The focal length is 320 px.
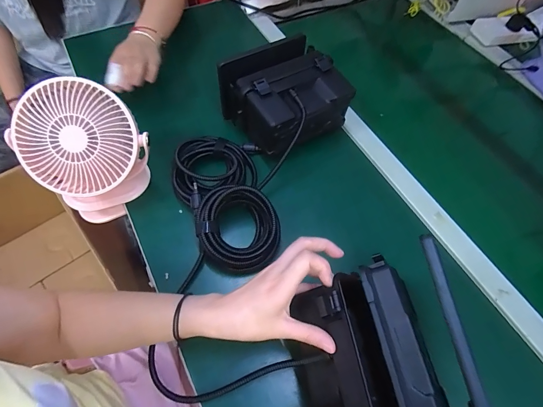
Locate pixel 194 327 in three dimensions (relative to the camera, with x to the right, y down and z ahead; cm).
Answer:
(-8.1, 13.0, 33.6)

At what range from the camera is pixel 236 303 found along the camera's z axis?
332 millimetres

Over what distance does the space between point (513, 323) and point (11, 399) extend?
53.7 centimetres

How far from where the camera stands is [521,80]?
701mm

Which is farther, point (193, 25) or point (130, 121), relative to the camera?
point (193, 25)

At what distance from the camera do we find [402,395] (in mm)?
269

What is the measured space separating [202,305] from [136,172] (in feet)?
0.795

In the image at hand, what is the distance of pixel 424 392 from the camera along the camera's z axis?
26.6cm

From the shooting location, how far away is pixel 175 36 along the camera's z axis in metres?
0.647

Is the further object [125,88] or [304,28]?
[304,28]

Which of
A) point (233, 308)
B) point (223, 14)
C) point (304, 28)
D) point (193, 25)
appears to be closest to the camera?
point (233, 308)

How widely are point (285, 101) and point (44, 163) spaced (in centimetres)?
34.1

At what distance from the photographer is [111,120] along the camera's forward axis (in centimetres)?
41.6

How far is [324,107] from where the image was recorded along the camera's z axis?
0.506 metres

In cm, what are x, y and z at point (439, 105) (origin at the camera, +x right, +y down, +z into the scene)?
(46.8, -27.3, 89.0)

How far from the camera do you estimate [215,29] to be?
27.86 inches

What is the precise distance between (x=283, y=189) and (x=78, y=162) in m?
0.296

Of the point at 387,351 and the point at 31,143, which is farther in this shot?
the point at 31,143

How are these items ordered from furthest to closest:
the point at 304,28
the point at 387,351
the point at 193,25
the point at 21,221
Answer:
the point at 21,221, the point at 304,28, the point at 193,25, the point at 387,351

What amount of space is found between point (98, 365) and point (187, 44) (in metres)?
0.600

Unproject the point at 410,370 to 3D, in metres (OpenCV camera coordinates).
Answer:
(0.120, 0.143, 0.275)

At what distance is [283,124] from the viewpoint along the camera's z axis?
1.545 feet
